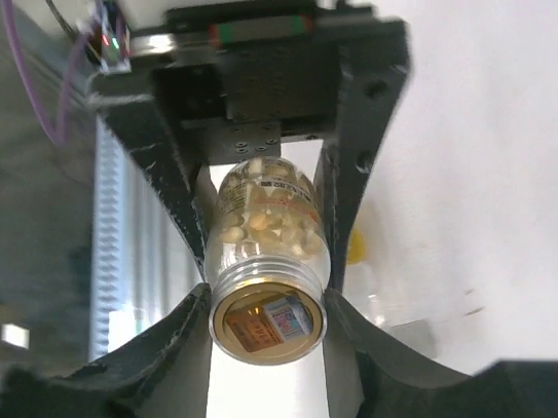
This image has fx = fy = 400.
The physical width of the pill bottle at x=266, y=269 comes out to 4.8 cm.
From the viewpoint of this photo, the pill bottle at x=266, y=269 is 13.1 cm away.
